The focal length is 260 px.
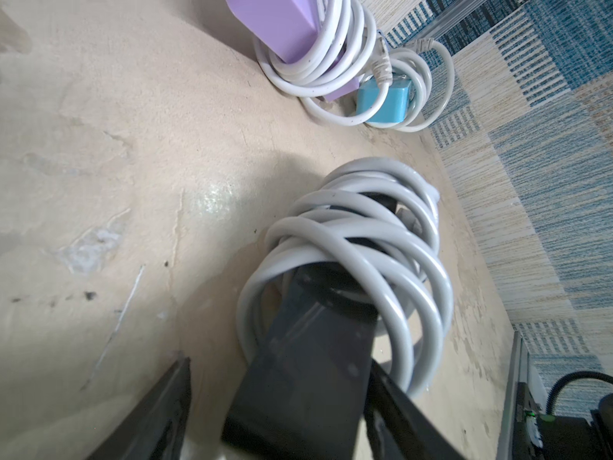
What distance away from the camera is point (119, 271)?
3.40 inches

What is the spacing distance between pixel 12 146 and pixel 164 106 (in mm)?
62

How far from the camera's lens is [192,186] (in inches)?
4.65

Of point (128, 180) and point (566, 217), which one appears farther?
point (566, 217)

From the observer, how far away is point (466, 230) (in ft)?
1.967

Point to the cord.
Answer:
(358, 246)

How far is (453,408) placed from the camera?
25.9cm

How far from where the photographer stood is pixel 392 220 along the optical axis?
0.109m

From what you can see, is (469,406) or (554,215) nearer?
(469,406)

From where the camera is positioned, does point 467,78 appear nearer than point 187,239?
No

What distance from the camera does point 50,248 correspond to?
7.4cm

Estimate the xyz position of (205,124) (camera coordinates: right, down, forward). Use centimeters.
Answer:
(-5.6, -5.5, 13.5)

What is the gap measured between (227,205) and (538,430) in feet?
1.624

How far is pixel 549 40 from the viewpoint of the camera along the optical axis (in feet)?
1.966

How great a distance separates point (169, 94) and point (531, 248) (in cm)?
77.0

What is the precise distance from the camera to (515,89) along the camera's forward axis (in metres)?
0.636

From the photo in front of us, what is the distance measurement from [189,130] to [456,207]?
2.014ft

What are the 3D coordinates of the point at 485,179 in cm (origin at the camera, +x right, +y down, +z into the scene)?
(42.9, -11.6, 67.9)

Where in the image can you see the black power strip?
(304,398)
